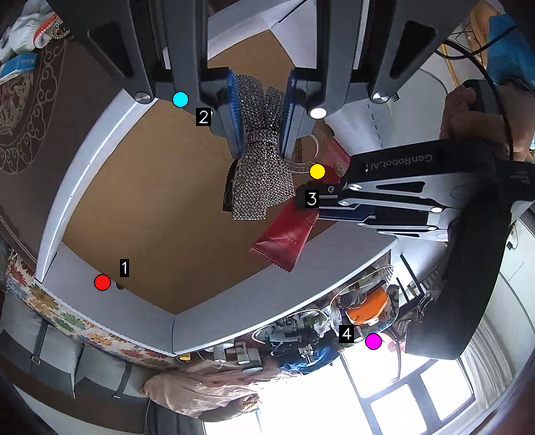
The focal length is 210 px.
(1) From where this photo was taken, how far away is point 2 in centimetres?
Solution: 6.5cm
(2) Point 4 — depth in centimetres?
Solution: 204.5cm
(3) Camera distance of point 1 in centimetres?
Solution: 26.3cm
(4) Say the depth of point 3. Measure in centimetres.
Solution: 16.6cm
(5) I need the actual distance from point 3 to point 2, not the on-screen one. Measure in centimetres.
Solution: 12.6cm
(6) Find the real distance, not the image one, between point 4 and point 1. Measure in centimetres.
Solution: 303.4cm
